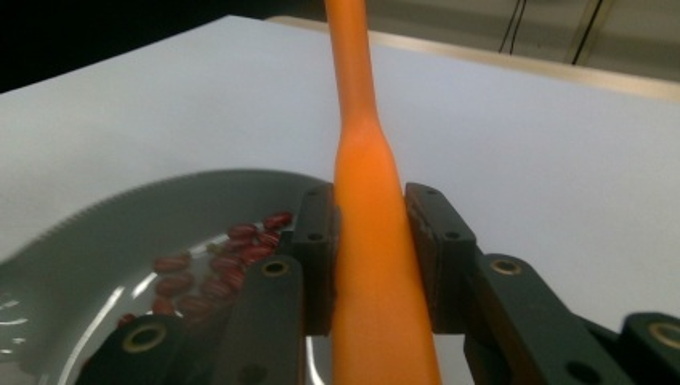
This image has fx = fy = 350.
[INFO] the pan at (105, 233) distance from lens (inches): 6.5
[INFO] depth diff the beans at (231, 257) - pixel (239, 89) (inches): -6.0
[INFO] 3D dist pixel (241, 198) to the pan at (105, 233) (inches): 2.6
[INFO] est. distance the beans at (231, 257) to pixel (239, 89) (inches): 8.0
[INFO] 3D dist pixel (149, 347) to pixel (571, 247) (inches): 7.5
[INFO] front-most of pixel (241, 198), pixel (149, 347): pixel (149, 347)
